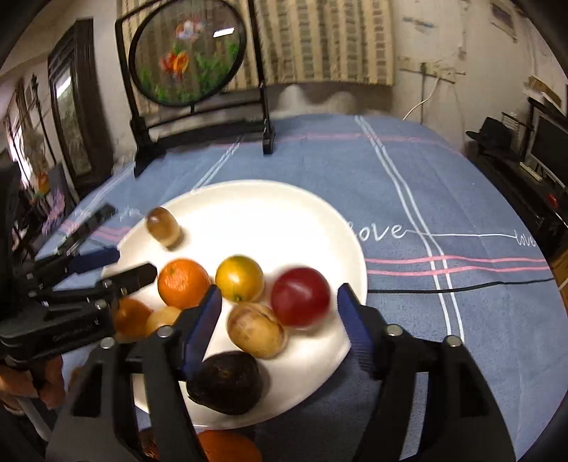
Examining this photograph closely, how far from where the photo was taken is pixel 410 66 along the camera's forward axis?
2.226 ft

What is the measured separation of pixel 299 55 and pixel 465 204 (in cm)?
89.1

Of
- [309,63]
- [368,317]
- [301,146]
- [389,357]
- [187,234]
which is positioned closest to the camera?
[389,357]

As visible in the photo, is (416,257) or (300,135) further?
(300,135)

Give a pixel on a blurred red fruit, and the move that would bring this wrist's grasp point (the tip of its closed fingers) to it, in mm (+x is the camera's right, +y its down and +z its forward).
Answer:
(300, 296), offset (9, 0, -11)

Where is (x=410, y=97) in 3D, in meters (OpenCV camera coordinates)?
(0.635, -0.661, 0.782)

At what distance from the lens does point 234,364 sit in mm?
109

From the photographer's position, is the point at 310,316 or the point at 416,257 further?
the point at 416,257

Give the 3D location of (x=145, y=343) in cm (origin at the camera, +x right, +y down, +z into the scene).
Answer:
(-5.1, 4.2, 6.2)

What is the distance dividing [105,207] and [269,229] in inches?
14.36

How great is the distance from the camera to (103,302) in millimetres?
81

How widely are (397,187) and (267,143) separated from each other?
261 mm

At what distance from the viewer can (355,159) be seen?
1.081ft

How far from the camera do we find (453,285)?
146 millimetres

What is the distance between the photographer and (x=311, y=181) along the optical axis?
0.987 feet

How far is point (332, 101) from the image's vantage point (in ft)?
2.963

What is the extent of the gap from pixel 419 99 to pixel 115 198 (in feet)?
4.140

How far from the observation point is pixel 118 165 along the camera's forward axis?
1.112 m
